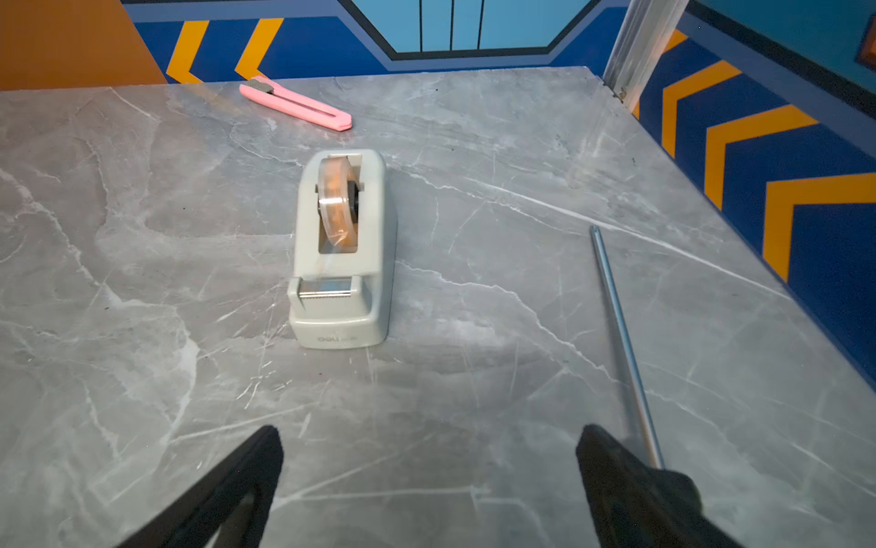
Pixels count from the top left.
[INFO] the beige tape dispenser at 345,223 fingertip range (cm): 11.2
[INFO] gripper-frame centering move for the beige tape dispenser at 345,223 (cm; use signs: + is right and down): (-4.3, -3.1)
